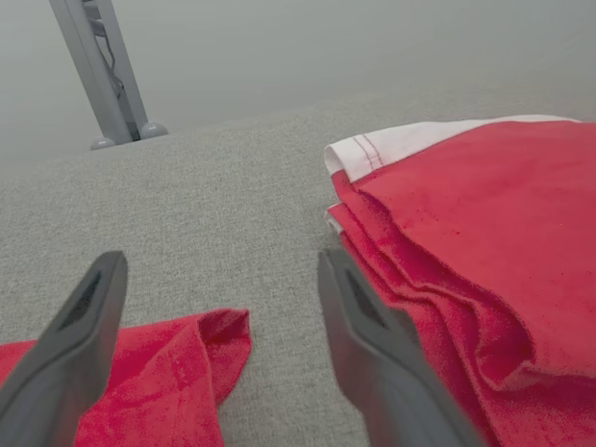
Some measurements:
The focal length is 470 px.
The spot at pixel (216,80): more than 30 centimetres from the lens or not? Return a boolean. True
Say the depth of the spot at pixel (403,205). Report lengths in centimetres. ~18.7 centimetres
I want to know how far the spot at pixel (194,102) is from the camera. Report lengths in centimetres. ~65.3 centimetres
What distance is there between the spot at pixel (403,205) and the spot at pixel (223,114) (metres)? ~0.526 metres
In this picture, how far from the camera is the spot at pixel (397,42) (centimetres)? ~65.7 centimetres
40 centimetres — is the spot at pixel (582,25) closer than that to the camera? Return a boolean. False
